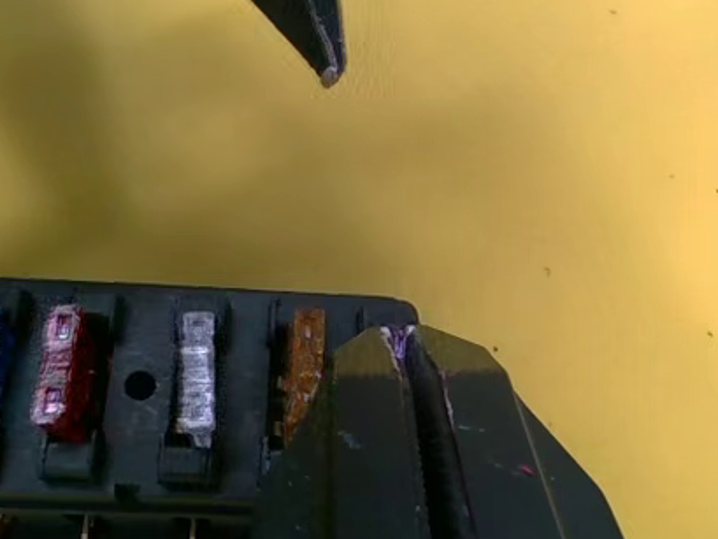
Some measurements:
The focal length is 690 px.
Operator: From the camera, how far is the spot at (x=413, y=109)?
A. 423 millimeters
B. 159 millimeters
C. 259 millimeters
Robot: B
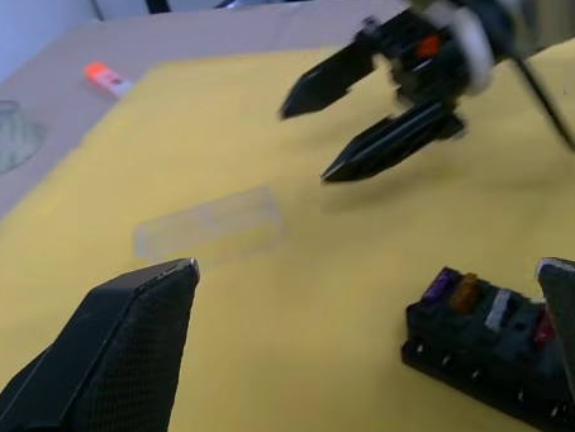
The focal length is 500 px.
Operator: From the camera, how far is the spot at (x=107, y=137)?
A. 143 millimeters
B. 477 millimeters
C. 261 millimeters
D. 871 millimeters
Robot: B
